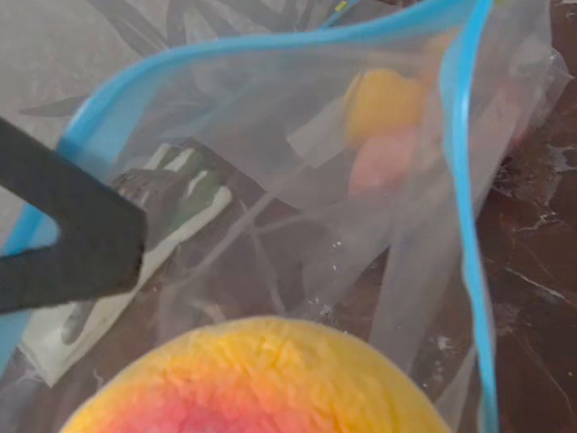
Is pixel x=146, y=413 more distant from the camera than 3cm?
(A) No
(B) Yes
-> B
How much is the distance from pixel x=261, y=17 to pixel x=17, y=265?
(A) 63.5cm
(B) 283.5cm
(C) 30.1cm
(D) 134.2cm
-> A
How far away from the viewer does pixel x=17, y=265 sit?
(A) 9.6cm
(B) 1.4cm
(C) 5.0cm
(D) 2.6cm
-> A
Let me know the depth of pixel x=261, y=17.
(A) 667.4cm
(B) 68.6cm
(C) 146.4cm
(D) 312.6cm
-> B
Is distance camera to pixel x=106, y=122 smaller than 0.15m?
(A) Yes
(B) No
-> A
